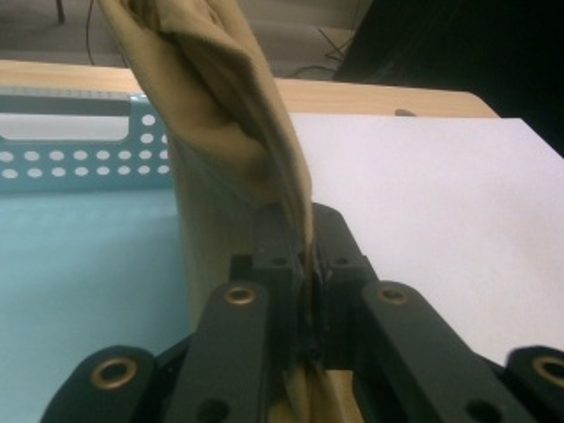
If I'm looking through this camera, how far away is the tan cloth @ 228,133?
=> Roughly 10.5 centimeters
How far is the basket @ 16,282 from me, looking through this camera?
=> Roughly 22.6 centimeters
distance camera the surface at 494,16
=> Roughly 123.4 centimeters
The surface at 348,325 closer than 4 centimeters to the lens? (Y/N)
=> N
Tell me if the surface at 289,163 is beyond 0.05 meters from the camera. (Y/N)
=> Y
